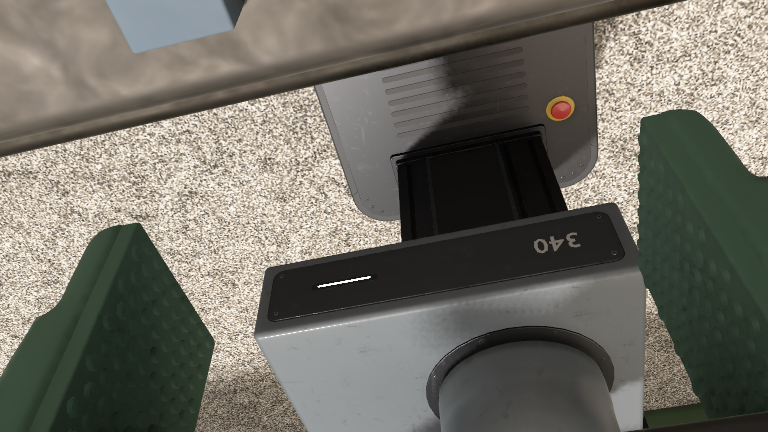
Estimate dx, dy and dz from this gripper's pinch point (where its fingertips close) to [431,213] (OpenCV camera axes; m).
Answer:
(0.072, -0.010, 0.889)

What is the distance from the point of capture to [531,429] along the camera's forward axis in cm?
45.5

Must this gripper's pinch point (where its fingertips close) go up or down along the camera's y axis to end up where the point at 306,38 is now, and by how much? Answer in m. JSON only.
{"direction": "up", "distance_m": 0.147}

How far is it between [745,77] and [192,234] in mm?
1294

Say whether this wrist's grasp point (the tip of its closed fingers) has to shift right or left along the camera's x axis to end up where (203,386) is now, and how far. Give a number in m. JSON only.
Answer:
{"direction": "left", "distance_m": 0.042}

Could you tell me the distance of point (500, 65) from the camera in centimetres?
104.2

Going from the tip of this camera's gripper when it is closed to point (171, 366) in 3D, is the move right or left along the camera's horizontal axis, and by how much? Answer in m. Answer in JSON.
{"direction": "left", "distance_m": 0.045}

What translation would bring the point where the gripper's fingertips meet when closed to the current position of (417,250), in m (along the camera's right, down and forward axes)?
(0.025, 0.023, 0.400)

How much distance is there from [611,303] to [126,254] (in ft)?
1.414

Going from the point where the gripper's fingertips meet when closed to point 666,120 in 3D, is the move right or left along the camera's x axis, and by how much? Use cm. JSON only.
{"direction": "right", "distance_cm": 4.5}

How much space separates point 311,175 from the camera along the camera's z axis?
58.55 inches

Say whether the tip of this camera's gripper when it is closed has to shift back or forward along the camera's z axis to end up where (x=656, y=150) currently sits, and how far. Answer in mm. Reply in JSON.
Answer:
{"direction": "back", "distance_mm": 24}

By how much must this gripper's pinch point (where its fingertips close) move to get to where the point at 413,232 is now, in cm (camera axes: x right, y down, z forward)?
(4.3, 2.0, 87.2)

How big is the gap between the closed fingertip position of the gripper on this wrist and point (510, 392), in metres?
0.373

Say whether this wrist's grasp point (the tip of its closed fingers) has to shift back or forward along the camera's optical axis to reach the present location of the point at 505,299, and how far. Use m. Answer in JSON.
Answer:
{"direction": "forward", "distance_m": 0.350}

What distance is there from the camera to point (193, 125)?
1398 mm

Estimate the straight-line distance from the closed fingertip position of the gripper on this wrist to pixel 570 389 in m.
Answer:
0.385

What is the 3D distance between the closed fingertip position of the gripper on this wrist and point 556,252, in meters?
0.384

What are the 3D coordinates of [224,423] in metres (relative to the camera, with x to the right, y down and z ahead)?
(-0.523, 0.680, 2.120)

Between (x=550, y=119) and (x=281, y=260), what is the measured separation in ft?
2.702
